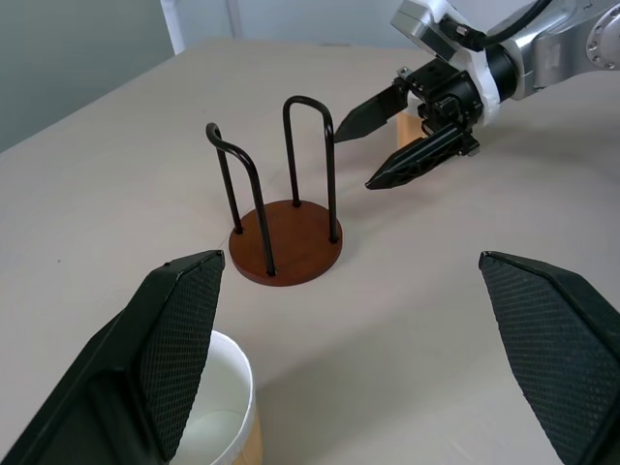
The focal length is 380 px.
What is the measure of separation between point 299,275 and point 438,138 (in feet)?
0.508

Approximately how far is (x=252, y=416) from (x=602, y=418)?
0.470ft

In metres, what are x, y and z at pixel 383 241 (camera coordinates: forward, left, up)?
(0.346, -0.066, -0.007)

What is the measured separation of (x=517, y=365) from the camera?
0.284ft

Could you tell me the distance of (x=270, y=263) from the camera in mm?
320

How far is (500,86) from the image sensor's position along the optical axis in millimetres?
302

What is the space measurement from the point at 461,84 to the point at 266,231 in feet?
0.610

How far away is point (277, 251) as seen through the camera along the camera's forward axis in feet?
1.126

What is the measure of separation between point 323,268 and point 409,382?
0.375ft

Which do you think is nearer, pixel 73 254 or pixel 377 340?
pixel 377 340

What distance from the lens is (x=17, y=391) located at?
0.280m

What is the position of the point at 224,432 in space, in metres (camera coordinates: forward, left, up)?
(0.233, 0.053, -0.123)

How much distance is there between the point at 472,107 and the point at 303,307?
203 millimetres

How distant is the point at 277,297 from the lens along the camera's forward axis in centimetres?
31.6

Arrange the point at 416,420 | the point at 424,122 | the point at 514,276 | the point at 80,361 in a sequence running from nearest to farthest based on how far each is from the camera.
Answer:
the point at 80,361, the point at 514,276, the point at 416,420, the point at 424,122

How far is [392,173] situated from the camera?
291 mm

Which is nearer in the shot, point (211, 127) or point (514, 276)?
point (514, 276)

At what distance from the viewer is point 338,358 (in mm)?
272

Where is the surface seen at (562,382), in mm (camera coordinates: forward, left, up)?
(71, -48, -28)

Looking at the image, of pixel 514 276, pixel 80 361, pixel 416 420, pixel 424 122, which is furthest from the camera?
pixel 424 122

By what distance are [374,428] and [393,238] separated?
0.542 feet

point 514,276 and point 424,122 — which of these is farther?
point 424,122

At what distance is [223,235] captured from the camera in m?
0.376
